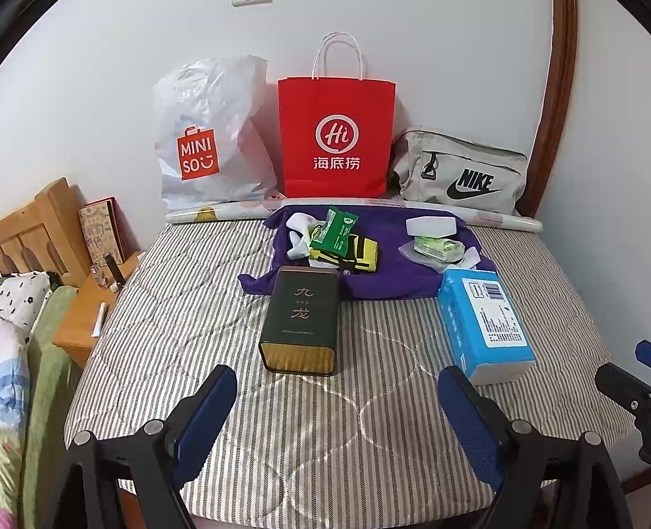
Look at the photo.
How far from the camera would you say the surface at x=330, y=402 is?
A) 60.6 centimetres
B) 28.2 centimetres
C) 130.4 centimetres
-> B
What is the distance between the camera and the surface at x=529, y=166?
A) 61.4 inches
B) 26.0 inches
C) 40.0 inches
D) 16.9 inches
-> B
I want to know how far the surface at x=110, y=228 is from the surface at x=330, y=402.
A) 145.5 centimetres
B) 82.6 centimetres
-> B
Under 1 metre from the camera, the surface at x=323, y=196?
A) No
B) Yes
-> B
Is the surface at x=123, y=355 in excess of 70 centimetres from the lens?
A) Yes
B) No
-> B
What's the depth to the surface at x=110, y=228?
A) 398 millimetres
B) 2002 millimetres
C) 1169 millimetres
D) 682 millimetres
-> D
